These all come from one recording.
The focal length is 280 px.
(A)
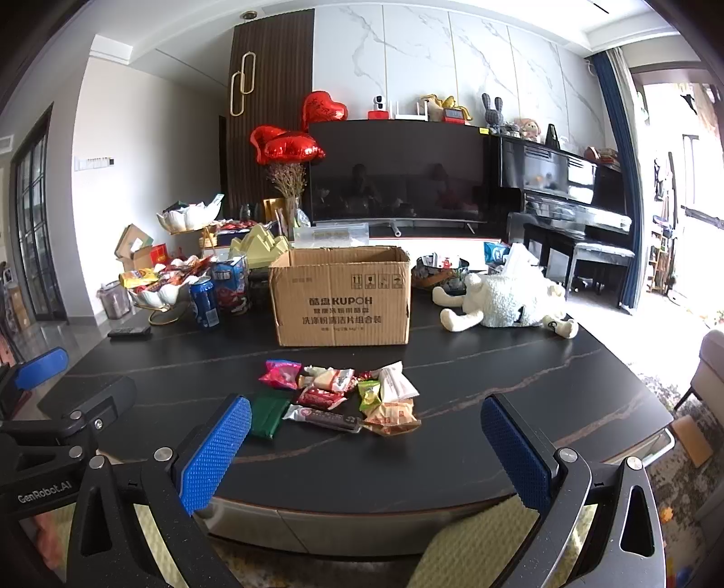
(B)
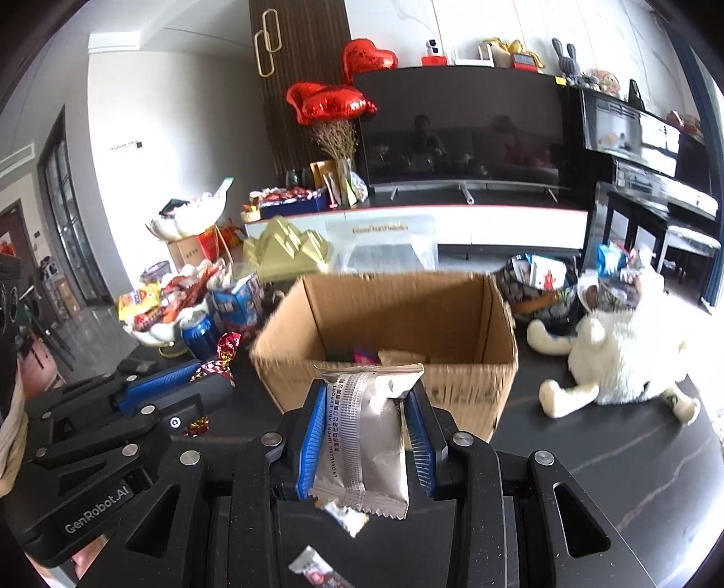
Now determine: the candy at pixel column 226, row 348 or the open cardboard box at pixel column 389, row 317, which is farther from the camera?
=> the open cardboard box
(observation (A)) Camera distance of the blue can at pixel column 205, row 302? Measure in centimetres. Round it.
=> 54 cm
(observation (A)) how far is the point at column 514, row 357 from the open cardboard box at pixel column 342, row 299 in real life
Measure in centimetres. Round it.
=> 33 cm
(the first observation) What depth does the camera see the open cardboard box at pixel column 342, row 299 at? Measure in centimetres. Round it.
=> 45 cm
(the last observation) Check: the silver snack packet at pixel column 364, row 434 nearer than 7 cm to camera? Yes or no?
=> no
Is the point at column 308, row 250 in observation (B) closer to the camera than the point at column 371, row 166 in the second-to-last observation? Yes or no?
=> yes
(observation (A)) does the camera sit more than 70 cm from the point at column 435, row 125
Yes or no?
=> yes
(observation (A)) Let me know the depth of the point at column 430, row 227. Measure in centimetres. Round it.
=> 188 cm
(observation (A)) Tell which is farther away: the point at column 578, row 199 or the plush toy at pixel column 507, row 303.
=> the point at column 578, row 199
